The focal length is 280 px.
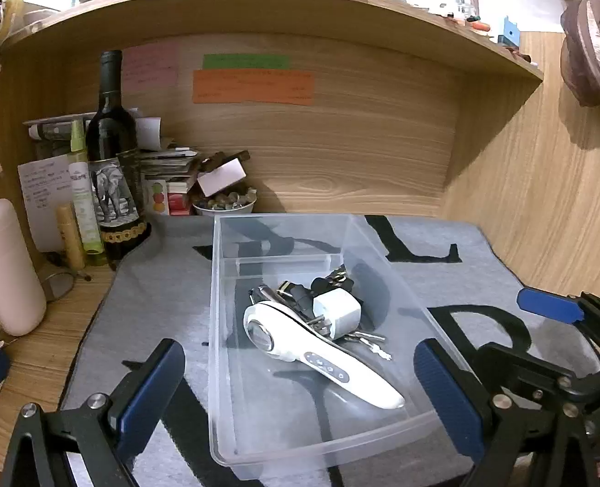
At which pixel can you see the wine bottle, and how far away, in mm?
(109, 149), 258 mm

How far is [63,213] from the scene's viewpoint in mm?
284

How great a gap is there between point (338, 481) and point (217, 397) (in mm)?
104

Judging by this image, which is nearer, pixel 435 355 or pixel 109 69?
pixel 435 355

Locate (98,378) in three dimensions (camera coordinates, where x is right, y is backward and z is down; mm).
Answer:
(-178, -179, 115)

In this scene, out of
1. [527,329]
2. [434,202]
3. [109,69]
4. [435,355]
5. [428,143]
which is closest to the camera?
[435,355]

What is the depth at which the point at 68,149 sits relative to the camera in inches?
10.49

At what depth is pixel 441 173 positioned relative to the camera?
21.82 inches

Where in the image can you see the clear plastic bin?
(322, 437)

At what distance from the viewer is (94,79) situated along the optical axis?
13.36 inches

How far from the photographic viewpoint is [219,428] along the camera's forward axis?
0.369ft

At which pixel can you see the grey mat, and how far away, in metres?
(153, 314), 0.259 metres

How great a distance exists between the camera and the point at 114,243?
0.997 feet

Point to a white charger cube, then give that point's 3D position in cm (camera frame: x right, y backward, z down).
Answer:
[336,310], at (3.1, -23.2, 5.6)

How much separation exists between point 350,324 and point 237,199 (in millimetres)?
268

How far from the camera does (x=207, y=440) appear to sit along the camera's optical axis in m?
0.155

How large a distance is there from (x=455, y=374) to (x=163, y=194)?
0.404 metres

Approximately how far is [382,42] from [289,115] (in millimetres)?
213

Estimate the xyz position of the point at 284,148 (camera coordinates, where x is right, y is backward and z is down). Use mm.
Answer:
(-28, -484, -171)

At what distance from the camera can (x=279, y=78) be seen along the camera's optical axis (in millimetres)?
420

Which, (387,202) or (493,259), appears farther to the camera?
(387,202)
